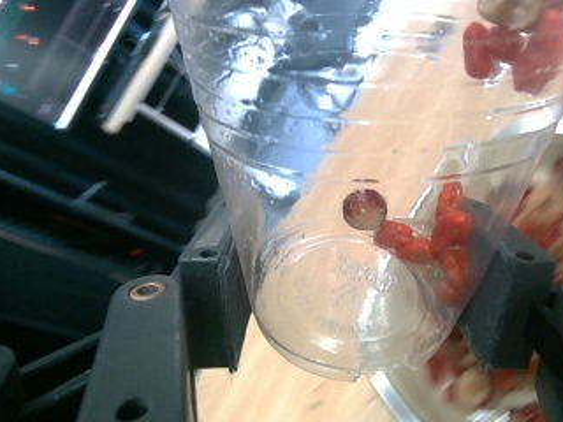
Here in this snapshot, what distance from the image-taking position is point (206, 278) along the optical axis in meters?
0.08

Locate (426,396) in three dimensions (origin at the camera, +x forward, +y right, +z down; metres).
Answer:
(0.164, 0.065, 0.083)

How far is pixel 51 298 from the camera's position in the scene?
1.21 m

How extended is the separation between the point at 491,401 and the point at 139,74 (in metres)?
1.47

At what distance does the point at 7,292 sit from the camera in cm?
115.8

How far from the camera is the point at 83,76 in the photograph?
1.48 m

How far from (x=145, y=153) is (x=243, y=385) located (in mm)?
1695

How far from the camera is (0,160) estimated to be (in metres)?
1.61

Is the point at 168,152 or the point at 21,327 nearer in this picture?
the point at 21,327

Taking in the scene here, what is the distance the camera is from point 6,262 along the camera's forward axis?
3.757ft

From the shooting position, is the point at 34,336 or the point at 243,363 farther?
the point at 34,336

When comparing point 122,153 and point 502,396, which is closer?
point 502,396

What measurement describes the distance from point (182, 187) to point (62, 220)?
26.78 inches

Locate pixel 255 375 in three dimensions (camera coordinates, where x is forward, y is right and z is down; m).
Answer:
(0.439, -0.029, 0.188)

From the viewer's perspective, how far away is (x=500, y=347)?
77 mm

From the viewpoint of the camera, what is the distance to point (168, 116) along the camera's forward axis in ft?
6.15

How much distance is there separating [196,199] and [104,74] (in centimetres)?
81.0

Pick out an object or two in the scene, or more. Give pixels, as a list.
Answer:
- clear cup (354, 166)
